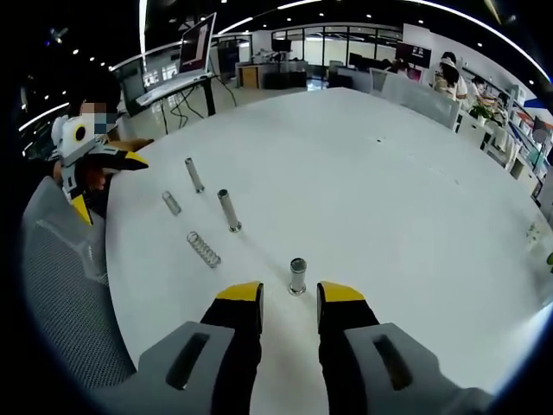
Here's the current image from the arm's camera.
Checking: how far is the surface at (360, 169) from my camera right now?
293mm.
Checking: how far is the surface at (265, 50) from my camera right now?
3473mm.
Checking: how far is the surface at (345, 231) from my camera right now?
206mm.
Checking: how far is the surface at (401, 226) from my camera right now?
205mm.
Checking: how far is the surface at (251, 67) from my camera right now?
3570mm.
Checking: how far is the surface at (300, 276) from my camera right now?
132mm.
